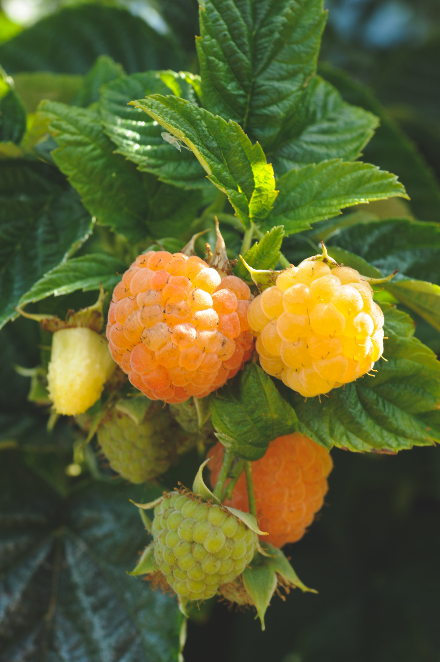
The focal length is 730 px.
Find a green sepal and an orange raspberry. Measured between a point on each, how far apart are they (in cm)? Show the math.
Green sepal: pixel (268, 578), depth ≈ 10.6 cm
Orange raspberry: pixel (179, 326), depth ≈ 9.3 cm
Gap in the image plane ≈ 3.8 cm
Depth gap = 10.6 − 9.3 = 1.3 cm
Distance = √(gap in the image plane² + depth gap²) = √(3.8² + 1.3²) = 4.0 cm
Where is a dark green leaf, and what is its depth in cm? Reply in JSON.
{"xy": [114, 179], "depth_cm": 12.0}
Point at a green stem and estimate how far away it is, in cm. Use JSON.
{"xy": [250, 489], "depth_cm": 10.5}
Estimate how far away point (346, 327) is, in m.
0.09
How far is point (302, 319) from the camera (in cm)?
9.1
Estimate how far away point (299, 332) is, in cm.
9.1
